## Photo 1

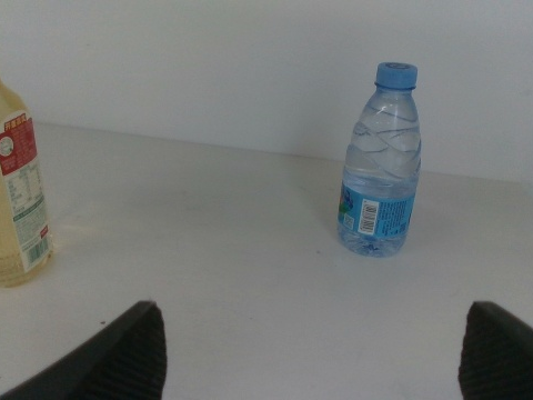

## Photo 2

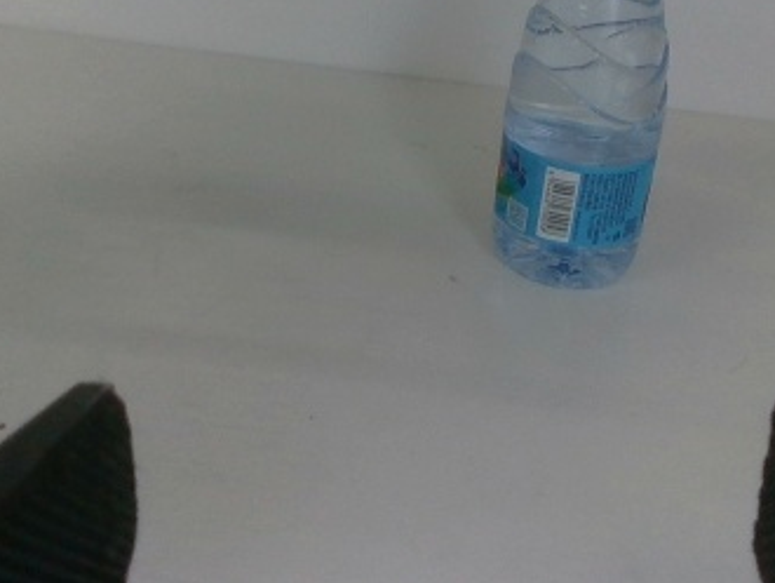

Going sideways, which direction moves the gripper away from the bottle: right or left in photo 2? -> Left.
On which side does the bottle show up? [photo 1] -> Right.
